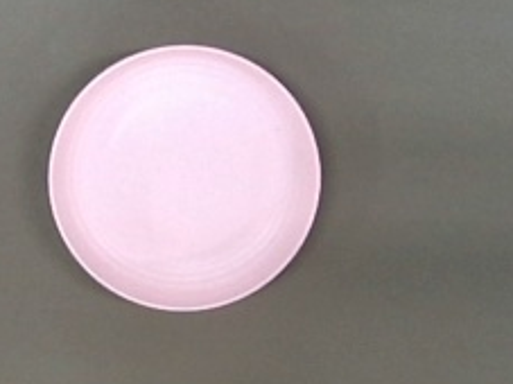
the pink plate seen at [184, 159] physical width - 20.0 cm
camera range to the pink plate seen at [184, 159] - 66.2 cm
